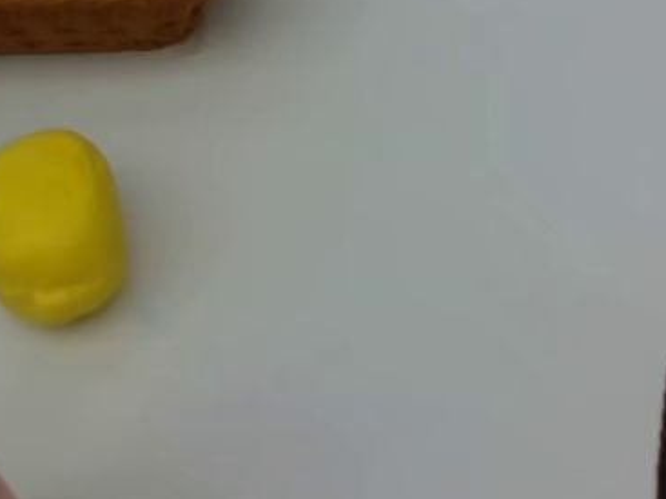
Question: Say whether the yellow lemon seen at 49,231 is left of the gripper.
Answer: yes

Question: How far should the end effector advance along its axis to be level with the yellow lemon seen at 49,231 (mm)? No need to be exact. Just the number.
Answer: 266

